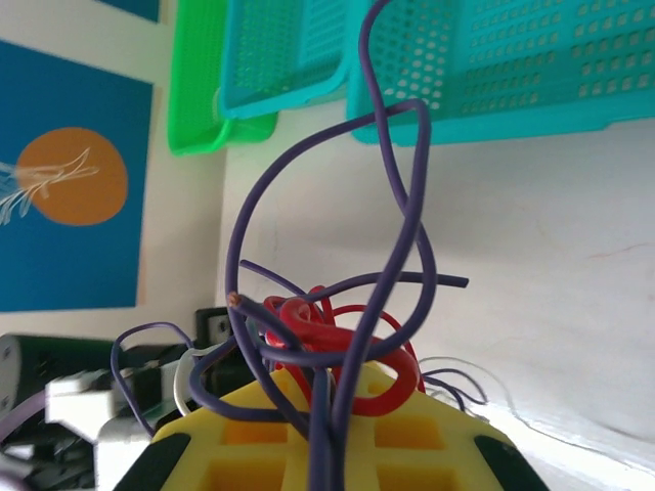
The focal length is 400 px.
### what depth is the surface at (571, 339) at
roughly 29.6 cm

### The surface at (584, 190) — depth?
roughly 29.5 cm

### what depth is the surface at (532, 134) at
roughly 22.8 cm

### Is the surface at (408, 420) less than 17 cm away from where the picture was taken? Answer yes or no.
yes

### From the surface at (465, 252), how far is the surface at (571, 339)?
roughly 11.1 cm

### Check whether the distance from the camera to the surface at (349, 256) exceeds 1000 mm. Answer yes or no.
no

